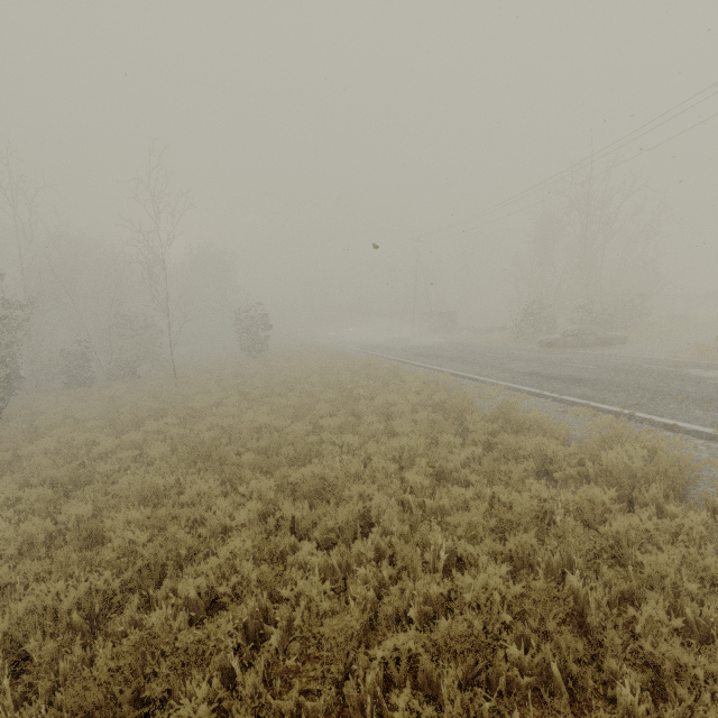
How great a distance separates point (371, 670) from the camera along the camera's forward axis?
2996 mm

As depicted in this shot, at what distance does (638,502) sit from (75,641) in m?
7.23

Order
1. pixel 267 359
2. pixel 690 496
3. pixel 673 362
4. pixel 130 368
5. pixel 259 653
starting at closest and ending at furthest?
pixel 259 653 → pixel 690 496 → pixel 673 362 → pixel 130 368 → pixel 267 359

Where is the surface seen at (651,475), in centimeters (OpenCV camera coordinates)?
(436, 173, 535)

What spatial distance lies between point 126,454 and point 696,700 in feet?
35.4

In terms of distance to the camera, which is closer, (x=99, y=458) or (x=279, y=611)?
(x=279, y=611)

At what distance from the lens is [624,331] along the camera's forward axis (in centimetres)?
2214

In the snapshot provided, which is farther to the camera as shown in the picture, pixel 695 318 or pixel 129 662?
pixel 695 318

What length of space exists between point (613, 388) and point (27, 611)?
13.1m

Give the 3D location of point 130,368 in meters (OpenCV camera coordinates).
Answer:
(-15.89, 0.66, 24.98)

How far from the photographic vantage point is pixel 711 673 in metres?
2.77

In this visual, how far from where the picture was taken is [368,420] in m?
9.78

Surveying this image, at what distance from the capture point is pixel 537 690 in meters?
3.11

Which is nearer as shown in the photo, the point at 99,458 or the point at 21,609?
the point at 21,609

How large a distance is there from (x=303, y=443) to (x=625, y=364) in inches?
505

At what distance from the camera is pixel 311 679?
3402mm

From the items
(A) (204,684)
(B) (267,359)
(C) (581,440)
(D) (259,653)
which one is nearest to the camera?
(A) (204,684)

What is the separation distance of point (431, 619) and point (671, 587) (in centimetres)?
248

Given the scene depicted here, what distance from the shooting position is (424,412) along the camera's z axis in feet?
32.8

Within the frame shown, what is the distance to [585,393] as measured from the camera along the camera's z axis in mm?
10578

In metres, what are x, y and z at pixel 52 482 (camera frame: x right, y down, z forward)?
(-6.70, 2.71, 7.84)

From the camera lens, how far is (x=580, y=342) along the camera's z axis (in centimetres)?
2028

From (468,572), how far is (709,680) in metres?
2.12
